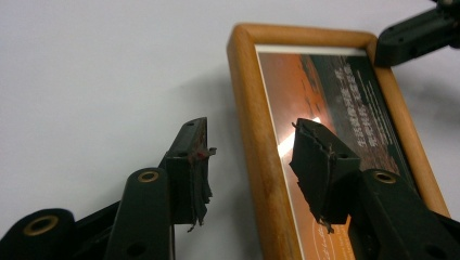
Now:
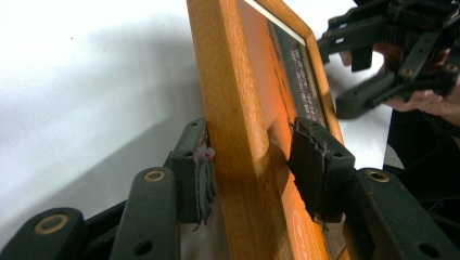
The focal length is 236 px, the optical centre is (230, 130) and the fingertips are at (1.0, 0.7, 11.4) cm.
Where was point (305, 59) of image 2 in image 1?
[364, 69]
